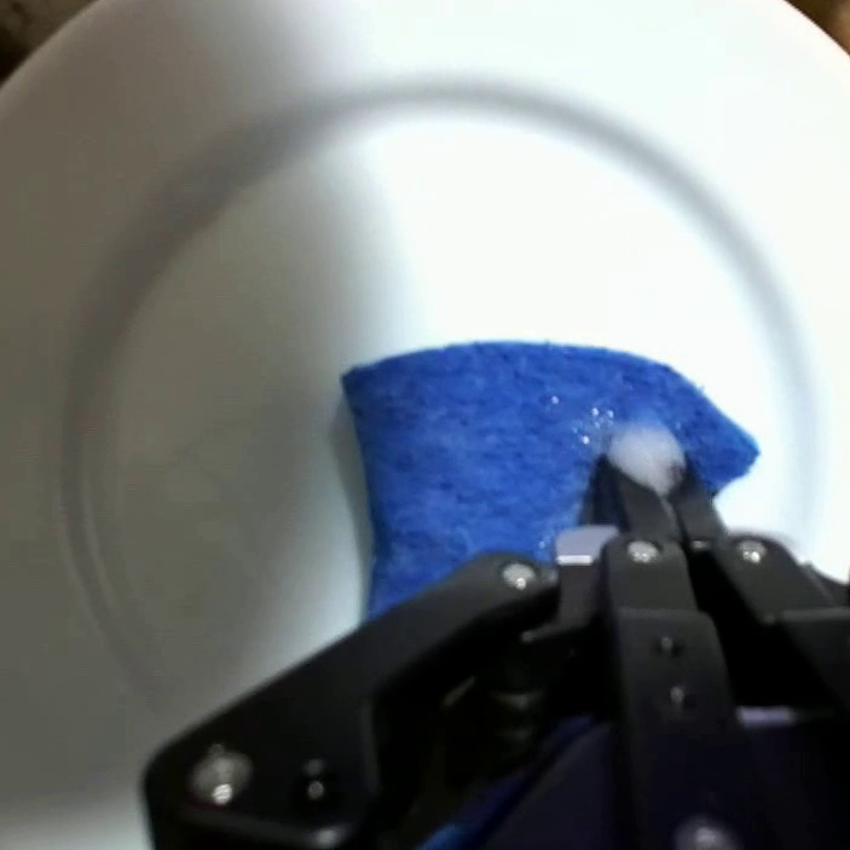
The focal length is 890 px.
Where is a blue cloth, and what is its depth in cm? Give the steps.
Location: (463, 463)
Edges: (367, 492), (693, 384)
Size in pixels = √((693 − 367)² + (492 − 384)²) = 343 px
True size ≈ 6.7 cm
Distance from the camera = focal length × true size ÷ size in pixels = 890 × 6.7 ÷ 343 = 17.4 cm
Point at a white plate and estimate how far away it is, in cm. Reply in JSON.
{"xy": [4, 403], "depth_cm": 16.2}
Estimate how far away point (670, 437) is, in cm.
16.8
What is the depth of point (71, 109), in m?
0.171
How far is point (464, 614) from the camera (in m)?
0.111
